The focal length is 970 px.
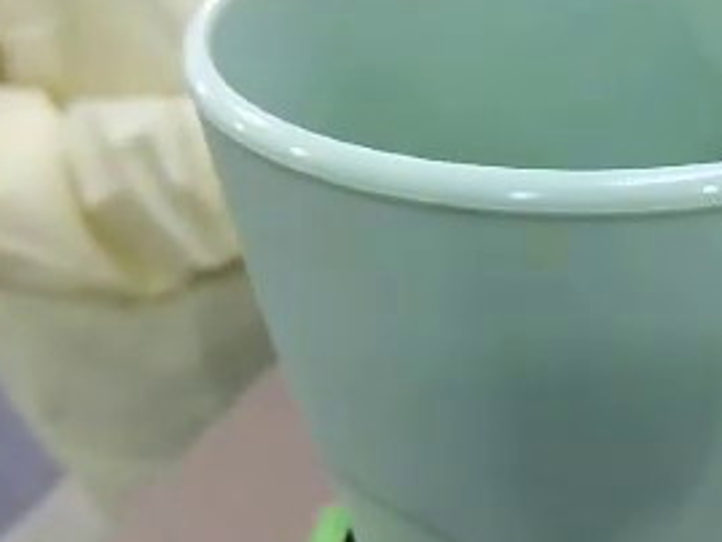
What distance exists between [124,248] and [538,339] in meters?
0.54

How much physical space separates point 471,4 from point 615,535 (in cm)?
6.4

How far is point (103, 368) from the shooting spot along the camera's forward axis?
0.65 metres

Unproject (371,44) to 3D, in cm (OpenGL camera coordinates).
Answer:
(0.1, 2.5, -10.7)

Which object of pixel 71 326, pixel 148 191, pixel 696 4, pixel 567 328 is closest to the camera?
pixel 567 328

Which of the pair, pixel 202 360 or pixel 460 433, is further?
pixel 202 360

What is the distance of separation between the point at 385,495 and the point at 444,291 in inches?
1.17

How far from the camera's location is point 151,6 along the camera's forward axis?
57.3 cm

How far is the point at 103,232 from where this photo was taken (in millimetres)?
574

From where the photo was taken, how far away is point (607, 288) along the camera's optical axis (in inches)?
2.37

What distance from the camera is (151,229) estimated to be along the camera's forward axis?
57.7 centimetres

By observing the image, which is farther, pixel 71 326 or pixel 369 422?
pixel 71 326

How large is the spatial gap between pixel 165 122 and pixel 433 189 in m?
0.53

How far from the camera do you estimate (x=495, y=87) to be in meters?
0.12

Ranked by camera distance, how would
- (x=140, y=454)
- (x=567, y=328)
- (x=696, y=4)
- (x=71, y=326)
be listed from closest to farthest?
(x=567, y=328)
(x=696, y=4)
(x=71, y=326)
(x=140, y=454)

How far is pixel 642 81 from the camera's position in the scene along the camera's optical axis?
11.7cm

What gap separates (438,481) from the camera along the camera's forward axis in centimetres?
7.9

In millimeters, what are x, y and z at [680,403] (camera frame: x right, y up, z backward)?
(22, -10, -66)

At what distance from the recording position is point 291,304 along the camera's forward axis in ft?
0.25

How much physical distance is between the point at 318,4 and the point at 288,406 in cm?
38.7

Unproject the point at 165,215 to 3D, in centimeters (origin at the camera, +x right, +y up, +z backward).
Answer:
(-11.7, 3.1, -57.4)

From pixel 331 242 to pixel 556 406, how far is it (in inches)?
0.77

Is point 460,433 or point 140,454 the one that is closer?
point 460,433
